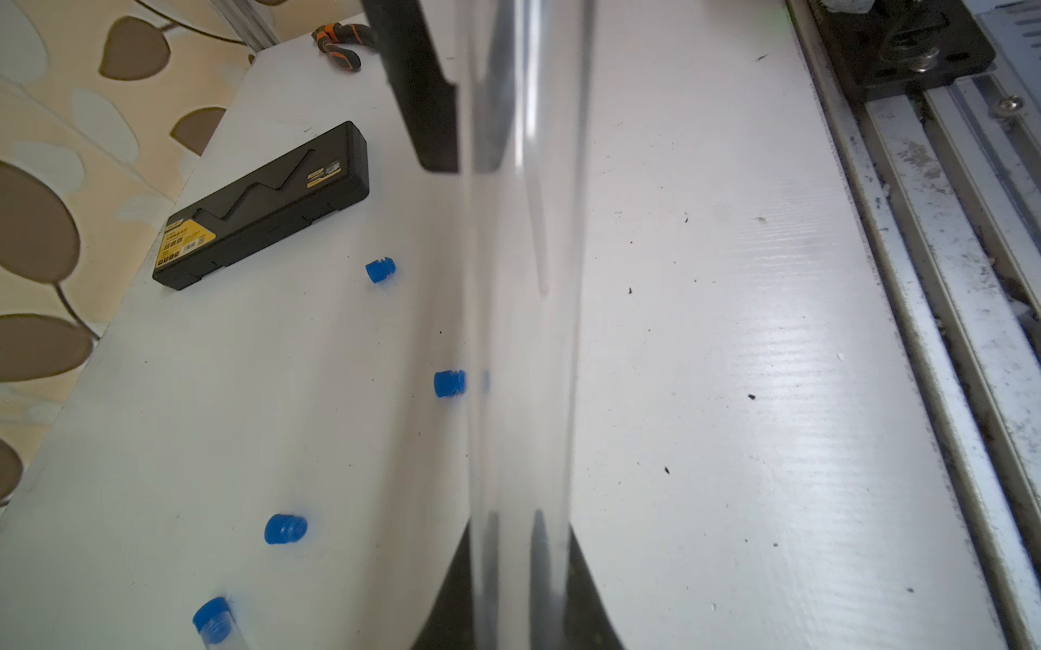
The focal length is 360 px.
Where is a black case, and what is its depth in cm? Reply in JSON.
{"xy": [312, 181], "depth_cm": 35.2}
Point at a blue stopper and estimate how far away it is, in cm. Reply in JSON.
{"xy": [287, 526], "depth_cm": 23.0}
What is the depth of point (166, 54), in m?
0.509
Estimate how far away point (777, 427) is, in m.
0.184
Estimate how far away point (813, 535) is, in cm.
16.4
